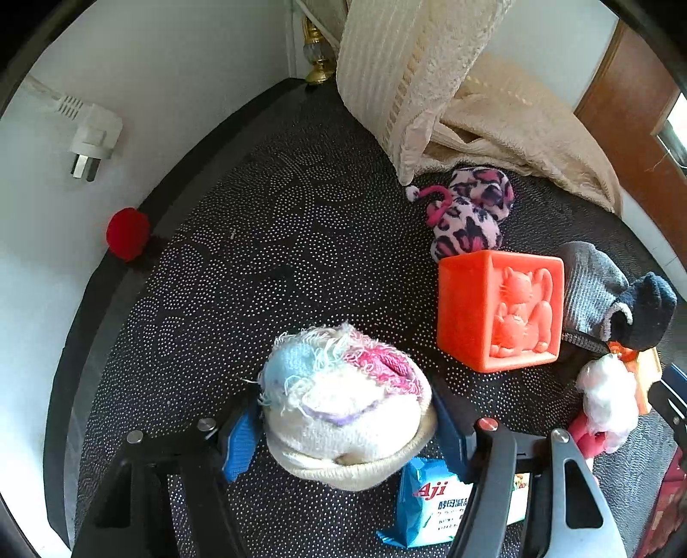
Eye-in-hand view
Operator: Can you tell if point 286,463 is more than 21cm away from the camera? Reply YES or NO.
Robot: NO
Operator: is point 210,501 further away than 2cm from cam
Reply YES or NO.
Robot: YES
Operator: How far is point 183,387 to point 286,463?
Robot: Around 7.4cm, point to point.
Operator: Find the distance between point 539,368 and the camera.
Robot: Estimated at 12.8cm.
Operator: the depth at point 302,402?
Robot: Depth: 8.0cm.
Operator: Would you say point 183,387 lies more than 20cm from where the camera is? Reply YES or NO.
Robot: NO
Operator: From the viewpoint of this shot, is point 195,337 under 6.5cm away? Reply YES or NO.
Robot: NO
